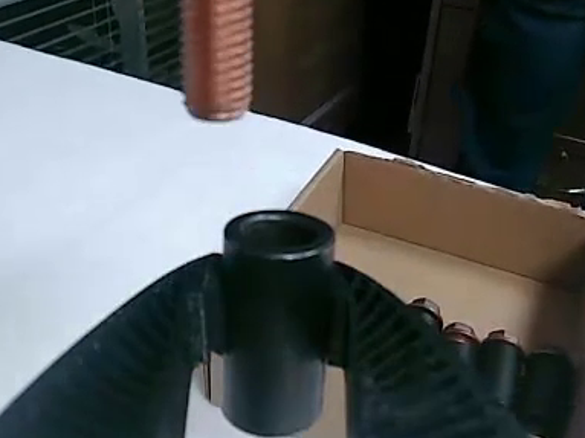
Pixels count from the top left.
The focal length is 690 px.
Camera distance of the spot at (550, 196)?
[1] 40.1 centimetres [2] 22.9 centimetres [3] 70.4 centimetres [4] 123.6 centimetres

4

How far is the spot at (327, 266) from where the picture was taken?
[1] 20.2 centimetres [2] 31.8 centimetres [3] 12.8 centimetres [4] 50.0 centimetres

3

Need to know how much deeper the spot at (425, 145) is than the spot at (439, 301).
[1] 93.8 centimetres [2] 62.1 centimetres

1

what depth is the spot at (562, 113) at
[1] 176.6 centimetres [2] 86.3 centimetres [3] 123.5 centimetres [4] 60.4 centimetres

2

